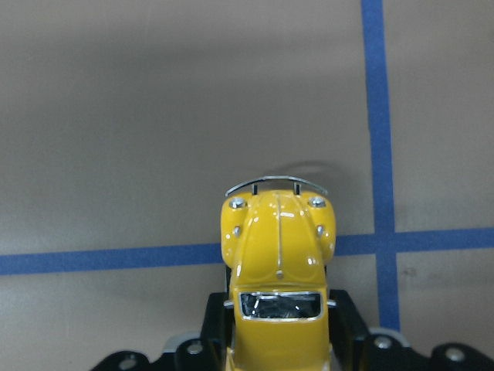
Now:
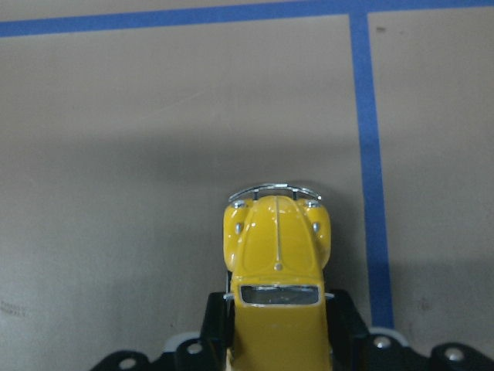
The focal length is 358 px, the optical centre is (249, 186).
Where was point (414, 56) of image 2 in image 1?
[446, 304]
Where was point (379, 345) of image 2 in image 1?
on the gripper
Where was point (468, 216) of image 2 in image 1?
out of view
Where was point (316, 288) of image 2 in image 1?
moved
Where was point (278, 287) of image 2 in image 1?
moved
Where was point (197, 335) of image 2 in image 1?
on the gripper
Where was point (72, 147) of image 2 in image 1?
out of view
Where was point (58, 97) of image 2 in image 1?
[50, 360]
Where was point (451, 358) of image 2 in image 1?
on the gripper
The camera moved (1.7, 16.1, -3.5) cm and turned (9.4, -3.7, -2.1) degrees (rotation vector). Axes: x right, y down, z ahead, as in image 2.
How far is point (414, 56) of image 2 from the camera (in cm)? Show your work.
Match in image 1: (446, 304)
Lens distortion: small
Corrected for the turn = (446, 304) rotated by (-9.4, 3.7, 2.1) degrees = (488, 389)
Parallax in y = 389 - 56 = 333 px
Pixels from centre = 389 - 186 = 203 px
Depth = (focal length · move down - pixels from centre · move ahead) / parallax = (358 · 16.1 - 203 · (-3.5)) / 333 = (5763.8 - (-710.5)) / 333 = 6474.3 / 333 = 19.4 cm
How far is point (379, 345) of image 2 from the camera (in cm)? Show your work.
Match in image 1: it moves with the camera, so can't triangulate
Depth ≈ 11.1 cm
